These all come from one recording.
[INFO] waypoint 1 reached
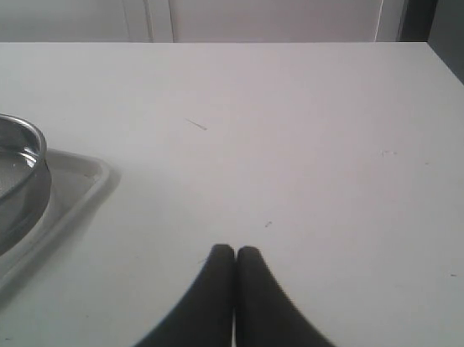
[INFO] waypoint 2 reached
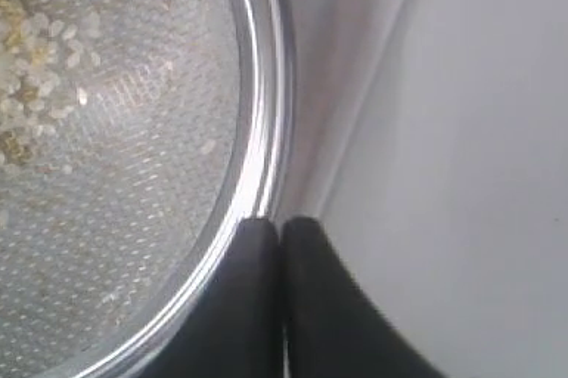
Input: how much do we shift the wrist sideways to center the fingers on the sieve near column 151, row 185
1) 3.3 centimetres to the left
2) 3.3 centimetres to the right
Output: 1)
